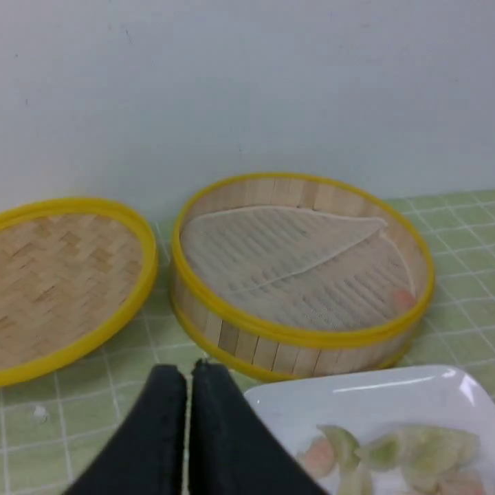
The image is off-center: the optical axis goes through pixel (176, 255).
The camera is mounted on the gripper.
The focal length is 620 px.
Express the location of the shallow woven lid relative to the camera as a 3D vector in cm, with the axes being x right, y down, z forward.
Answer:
(-14.9, 3.7, 61.4)
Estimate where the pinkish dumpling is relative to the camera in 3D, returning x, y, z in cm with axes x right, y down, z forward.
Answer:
(11.5, 16.3, 50.1)
